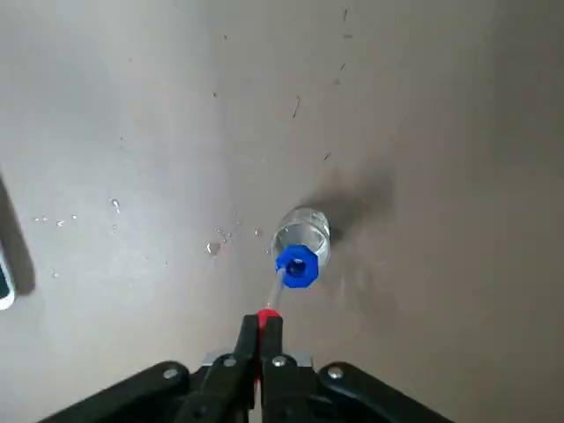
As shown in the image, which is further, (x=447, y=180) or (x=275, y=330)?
(x=447, y=180)

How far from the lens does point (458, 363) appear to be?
0.402m

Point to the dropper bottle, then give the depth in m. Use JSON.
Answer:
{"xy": [300, 231], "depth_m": 0.314}

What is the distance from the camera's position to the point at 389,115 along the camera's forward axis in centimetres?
34.2

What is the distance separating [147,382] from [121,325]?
391 millimetres

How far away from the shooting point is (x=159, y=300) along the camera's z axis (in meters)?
0.421

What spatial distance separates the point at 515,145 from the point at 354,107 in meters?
0.164

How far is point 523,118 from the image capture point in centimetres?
33.0

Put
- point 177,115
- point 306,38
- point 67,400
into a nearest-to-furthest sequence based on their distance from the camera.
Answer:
point 306,38 < point 177,115 < point 67,400

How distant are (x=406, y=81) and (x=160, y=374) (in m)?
0.332

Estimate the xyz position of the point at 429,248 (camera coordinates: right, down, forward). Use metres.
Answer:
(0.160, 0.038, 0.371)

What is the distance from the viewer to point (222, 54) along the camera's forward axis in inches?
13.52

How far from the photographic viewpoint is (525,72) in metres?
0.320

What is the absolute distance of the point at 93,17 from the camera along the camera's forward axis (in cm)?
34.7

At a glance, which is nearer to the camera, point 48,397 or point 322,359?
point 322,359

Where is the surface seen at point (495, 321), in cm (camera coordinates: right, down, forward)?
(24.2, 12.3, 38.4)

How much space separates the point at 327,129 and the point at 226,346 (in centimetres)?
29.1

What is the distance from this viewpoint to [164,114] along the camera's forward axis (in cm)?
36.4
